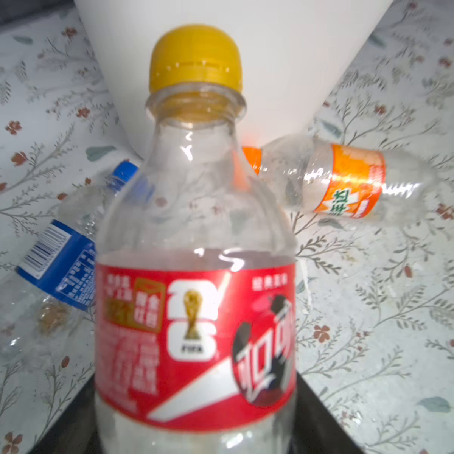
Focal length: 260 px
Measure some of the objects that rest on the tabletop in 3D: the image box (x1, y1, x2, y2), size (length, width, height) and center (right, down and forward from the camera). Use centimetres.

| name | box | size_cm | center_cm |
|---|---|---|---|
| plastic bottle with orange label | [244, 134, 438, 225] | [14.3, 5.0, 6.0] | [8.5, -3.3, 23.8] |

